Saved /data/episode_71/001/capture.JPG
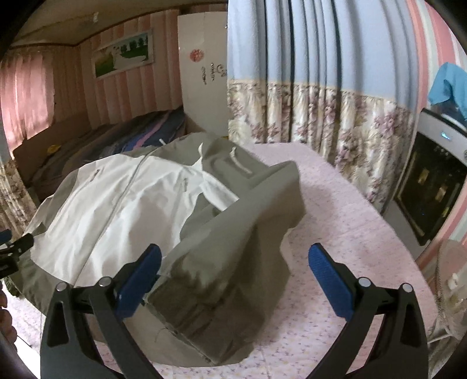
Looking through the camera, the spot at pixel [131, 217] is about 275 mm away.
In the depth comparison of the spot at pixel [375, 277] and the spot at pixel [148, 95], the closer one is the spot at pixel [375, 277].
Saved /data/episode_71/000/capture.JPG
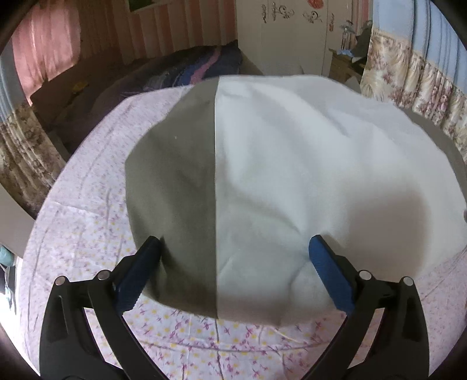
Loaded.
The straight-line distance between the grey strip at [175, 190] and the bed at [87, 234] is 143 mm.
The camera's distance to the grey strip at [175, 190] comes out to 124 mm.
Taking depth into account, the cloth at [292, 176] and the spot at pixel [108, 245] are 190 mm apart.
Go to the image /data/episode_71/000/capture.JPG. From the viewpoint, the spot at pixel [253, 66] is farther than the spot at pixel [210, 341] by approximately 1934 mm.
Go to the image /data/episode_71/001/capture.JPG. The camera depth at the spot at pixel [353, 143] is 654 mm.
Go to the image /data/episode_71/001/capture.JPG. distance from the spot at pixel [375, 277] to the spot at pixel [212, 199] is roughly 321 mm
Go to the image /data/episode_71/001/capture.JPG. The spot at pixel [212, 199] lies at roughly 336 mm from the camera.
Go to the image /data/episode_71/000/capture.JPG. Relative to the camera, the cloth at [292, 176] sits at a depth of 131 mm.
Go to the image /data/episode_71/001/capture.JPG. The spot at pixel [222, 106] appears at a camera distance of 2436 mm.
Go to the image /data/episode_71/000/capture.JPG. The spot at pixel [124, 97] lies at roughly 1082 mm from the camera.
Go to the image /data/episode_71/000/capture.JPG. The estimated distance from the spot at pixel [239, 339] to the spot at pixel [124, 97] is 1542 mm.
